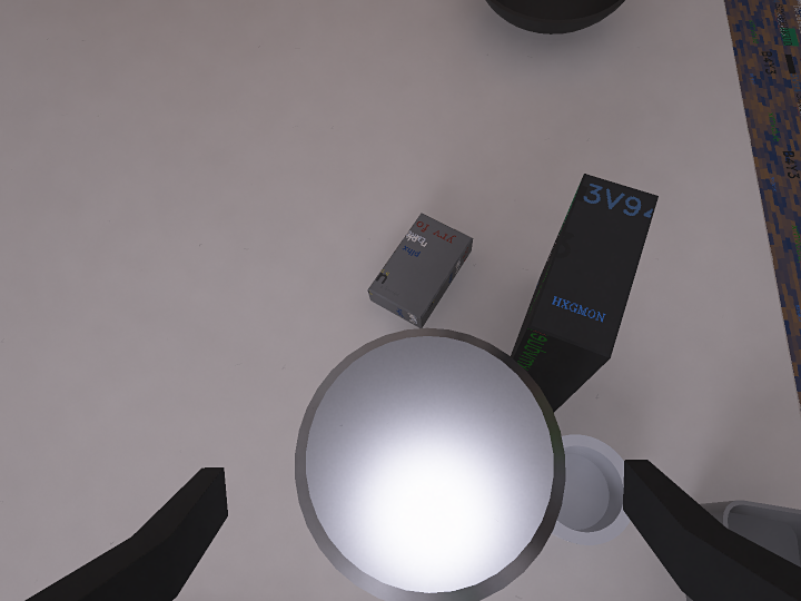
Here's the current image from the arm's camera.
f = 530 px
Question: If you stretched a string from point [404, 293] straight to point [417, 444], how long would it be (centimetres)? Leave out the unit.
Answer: 13

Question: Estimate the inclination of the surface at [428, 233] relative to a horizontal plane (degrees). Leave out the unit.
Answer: 0

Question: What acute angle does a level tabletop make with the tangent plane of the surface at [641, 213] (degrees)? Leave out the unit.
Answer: 0

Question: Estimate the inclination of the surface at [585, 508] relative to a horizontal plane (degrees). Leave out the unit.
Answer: 0

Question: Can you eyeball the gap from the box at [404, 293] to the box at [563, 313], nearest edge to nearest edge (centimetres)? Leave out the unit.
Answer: 4

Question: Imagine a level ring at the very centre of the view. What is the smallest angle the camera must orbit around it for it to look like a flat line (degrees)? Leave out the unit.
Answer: 66

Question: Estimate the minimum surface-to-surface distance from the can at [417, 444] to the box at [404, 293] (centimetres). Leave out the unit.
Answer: 4

